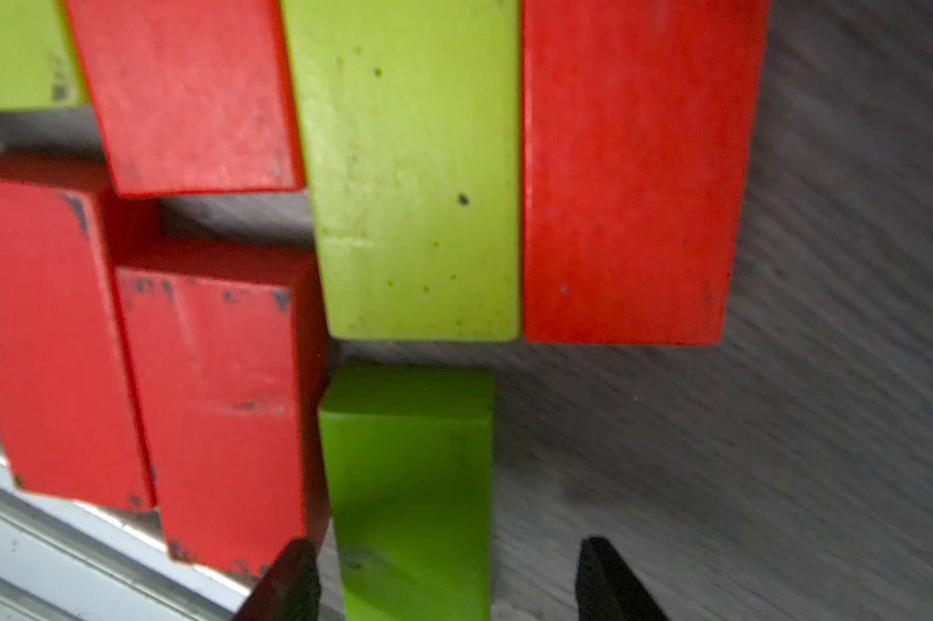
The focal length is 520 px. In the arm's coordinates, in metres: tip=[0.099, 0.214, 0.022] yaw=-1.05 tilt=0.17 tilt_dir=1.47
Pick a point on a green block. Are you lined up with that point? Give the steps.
Green block: at (404, 466)
Going straight down, the gripper lands at: (462, 560)
Offset right in the image: about -0.010 m
Offset up in the image: about 0.019 m
Image right, in the arm's axes = (cos(yaw), sin(yaw)) = (cos(-1.05), sin(-1.05)) = (0.498, -0.867)
Image up, in the arm's axes = (-sin(yaw), cos(yaw)) = (0.867, 0.498)
Move = offset right * image right + offset up * image up = -0.010 * (0.498, -0.867) + 0.019 * (0.867, 0.498) = (0.011, 0.018) m
New position = tip + move = (0.099, 0.214) + (0.011, 0.018) = (0.110, 0.232) m
Length of the move = sqrt(0.011^2 + 0.018^2) = 0.021 m
Lined up (within 0.02 m)? 0.021 >= 0.02, so no
